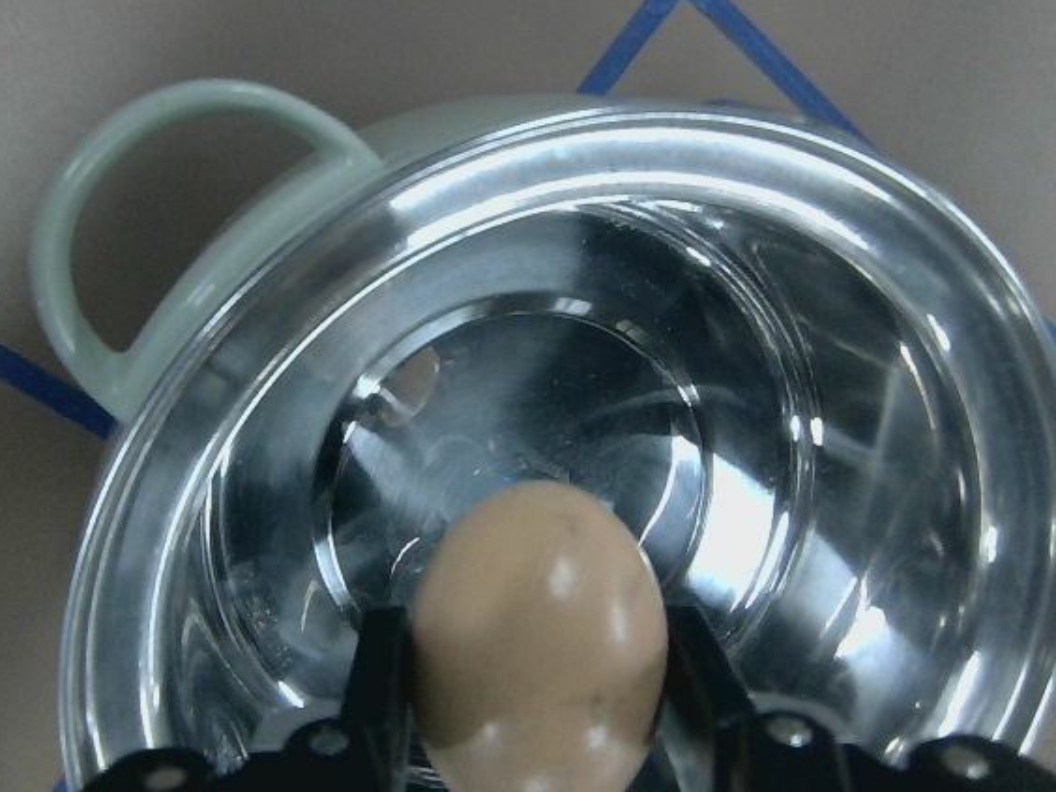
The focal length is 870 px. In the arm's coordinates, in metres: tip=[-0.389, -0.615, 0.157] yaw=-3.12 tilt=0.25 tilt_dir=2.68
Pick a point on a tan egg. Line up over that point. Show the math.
Tan egg: pixel (542, 633)
Going straight down, the gripper lands at: (528, 656)
Offset right in the image ≈ -0.006 m
Offset up in the image ≈ 0.019 m
Image right, in the arm's axes = (cos(yaw), sin(yaw)) = (cos(-3.12), sin(-3.12)) = (-1.000, -0.022)
Image up, in the arm's axes = (-sin(yaw), cos(yaw)) = (0.022, -1.000)
Move = offset right × image right + offset up × image up = -0.006 × (-1.000, -0.022) + 0.019 × (0.022, -1.000) = (0.006, -0.019) m
Goal = tip + move = (-0.389, -0.615) + (0.006, -0.019) = (-0.383, -0.634) m
Distance to move = √(0.006² + (-0.019)²) = 0.01992 m
Lined up already (within 0.02 m)? 0.01992 < 0.02, so yes
